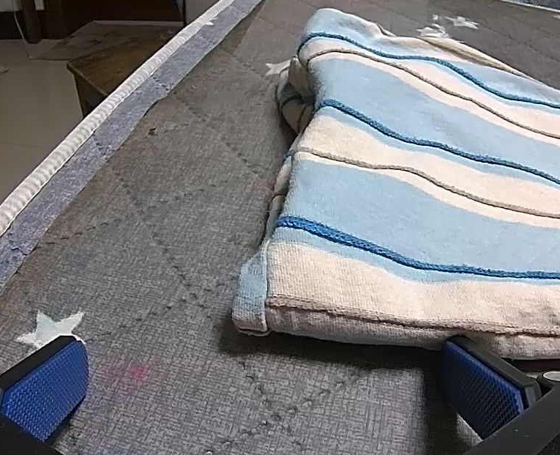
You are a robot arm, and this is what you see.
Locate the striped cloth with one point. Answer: (544, 211)
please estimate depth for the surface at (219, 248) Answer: 0.201 m
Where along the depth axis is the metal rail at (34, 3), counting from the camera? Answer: This photo doesn't show any metal rail.
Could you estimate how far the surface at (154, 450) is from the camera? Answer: 0.137 m
